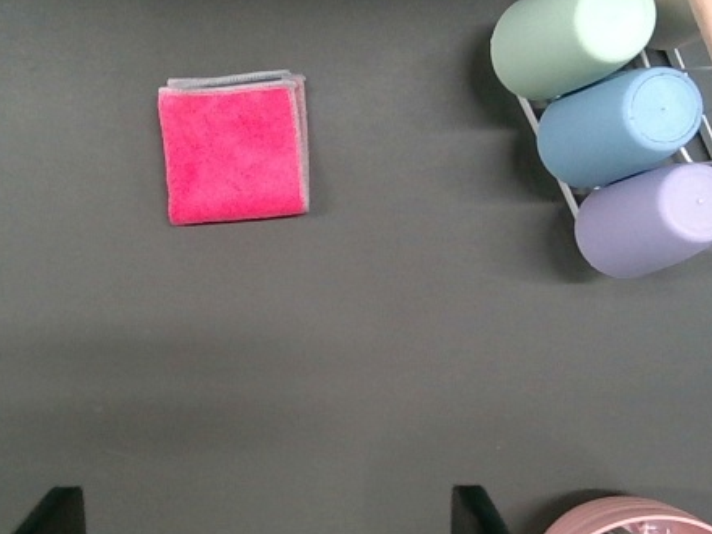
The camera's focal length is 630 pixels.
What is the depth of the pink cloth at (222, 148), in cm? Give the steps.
Actual size ~ 12.1 cm
Edge pixels: (164, 153), (306, 142)
Apparent size = sqrt((306 - 164)**2 + (153 - 142)**2) = 142 px
Distance = focal length * actual size / apparent size = 630 * 12.1 / 142 = 53.7 cm
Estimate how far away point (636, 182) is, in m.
0.426
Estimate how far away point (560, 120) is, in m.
0.453
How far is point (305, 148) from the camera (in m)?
0.535
